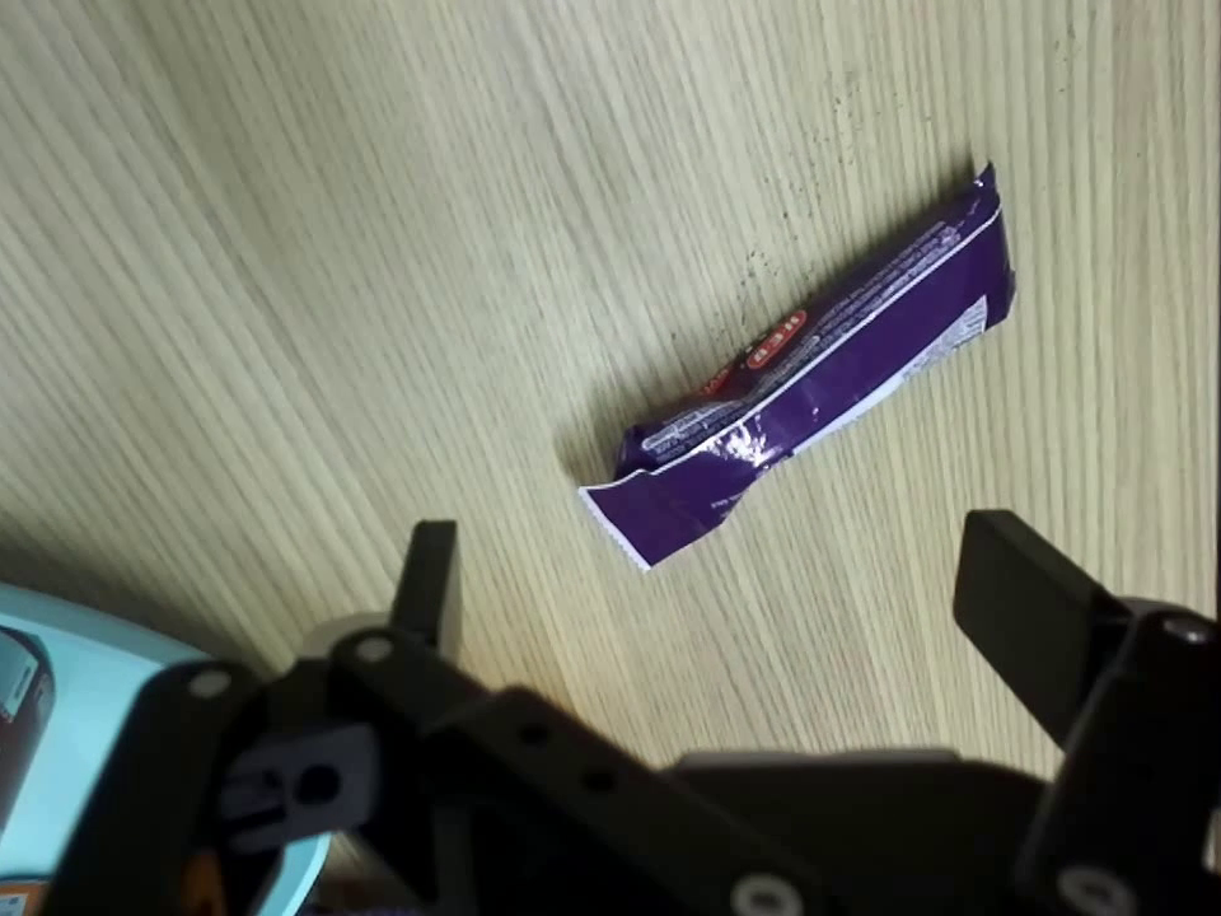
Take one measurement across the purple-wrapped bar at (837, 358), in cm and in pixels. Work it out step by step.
Real size ≈ 13.9 cm
Edges: (606, 527), (1004, 237)
Size in pixels = √((1004 − 606)² + (527 − 237)²) = 492 px
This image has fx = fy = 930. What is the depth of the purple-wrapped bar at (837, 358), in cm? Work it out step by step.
Depth = focal length × real size ÷ size in pixels = 930 × 13.9 ÷ 492 = 26.3 cm
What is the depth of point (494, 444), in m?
0.279
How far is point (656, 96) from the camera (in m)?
0.243
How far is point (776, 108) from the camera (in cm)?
25.1
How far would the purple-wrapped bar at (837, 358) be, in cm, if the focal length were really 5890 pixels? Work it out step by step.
Depth = focal length × real size ÷ size in pixels = 5890 × 13.9 ÷ 492 = 166.4 cm
